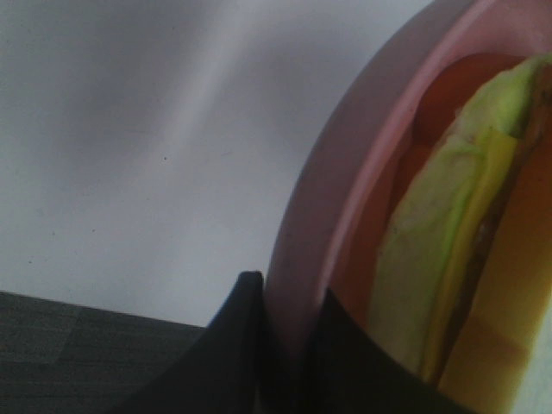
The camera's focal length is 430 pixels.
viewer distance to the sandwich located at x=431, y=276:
115 mm
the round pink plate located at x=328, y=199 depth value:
82 mm
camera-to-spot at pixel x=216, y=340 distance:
81 mm
